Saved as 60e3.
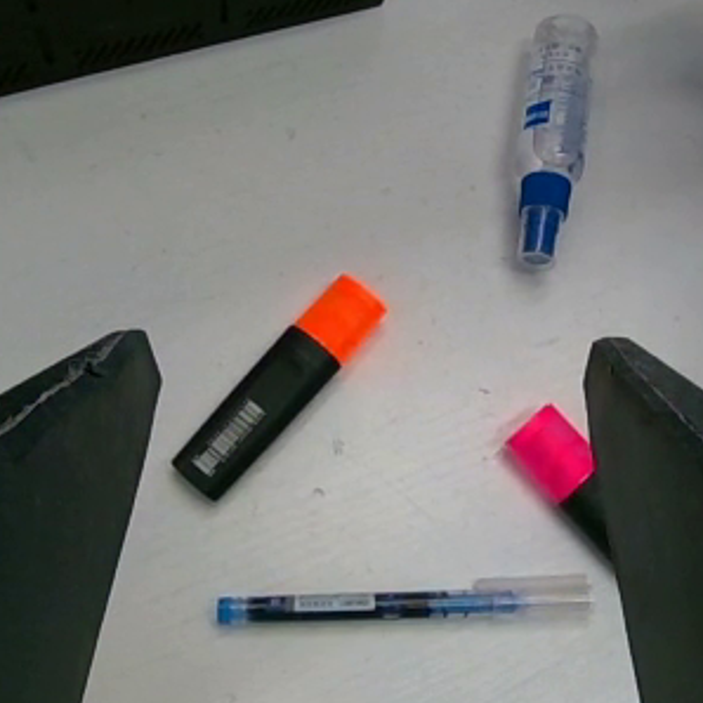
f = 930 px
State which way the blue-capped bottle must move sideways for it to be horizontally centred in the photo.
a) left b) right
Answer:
a)
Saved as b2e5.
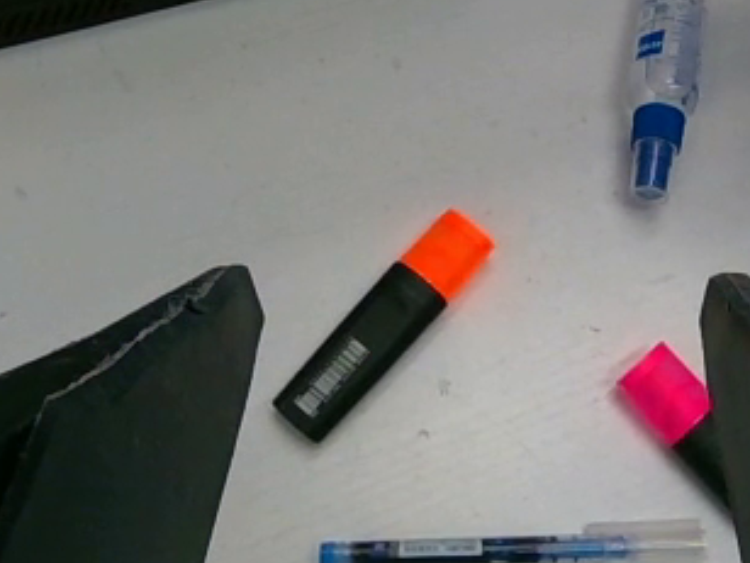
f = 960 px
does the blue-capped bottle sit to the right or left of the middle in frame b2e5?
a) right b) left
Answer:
a)
